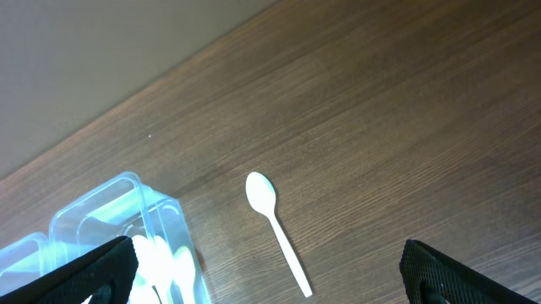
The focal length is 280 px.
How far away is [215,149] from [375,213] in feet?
0.787

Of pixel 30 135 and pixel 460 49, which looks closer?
pixel 460 49

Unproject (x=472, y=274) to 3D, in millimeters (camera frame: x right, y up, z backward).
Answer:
(51, -31, -68)

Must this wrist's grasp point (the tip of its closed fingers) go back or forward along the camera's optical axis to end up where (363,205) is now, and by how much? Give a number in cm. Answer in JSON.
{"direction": "forward", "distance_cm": 23.6}

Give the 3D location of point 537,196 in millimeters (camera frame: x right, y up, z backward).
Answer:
(283, -48, -286)

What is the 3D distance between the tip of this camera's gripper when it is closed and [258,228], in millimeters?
270

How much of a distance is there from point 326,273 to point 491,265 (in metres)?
0.166

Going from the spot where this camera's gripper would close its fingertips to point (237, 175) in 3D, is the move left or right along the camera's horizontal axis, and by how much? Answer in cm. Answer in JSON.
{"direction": "left", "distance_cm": 4.3}

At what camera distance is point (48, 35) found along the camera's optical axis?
0.373 meters

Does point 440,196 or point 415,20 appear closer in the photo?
point 440,196

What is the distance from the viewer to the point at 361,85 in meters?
0.387

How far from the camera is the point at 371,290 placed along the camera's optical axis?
0.976ft

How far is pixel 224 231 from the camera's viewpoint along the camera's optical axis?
36.8 centimetres

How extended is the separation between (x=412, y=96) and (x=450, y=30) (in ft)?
0.381

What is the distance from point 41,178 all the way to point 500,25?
0.769m

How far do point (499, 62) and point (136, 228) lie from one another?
540 mm

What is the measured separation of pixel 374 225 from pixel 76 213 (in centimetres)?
36.3

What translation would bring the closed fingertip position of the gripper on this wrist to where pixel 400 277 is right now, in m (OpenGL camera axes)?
(0.143, -0.102, -0.200)

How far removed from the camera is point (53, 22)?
14.34 inches

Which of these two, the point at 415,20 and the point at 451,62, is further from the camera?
the point at 415,20

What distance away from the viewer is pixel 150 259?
0.368 m

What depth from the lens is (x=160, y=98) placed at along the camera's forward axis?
48.6 cm

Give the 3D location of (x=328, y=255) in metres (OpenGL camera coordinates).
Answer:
(0.071, -0.123, -0.322)

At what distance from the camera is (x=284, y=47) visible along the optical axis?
0.450 m

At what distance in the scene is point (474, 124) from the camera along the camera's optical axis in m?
0.328

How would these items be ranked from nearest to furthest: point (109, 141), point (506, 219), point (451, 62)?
point (506, 219)
point (451, 62)
point (109, 141)

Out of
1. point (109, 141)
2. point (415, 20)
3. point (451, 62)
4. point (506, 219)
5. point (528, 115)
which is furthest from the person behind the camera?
point (109, 141)
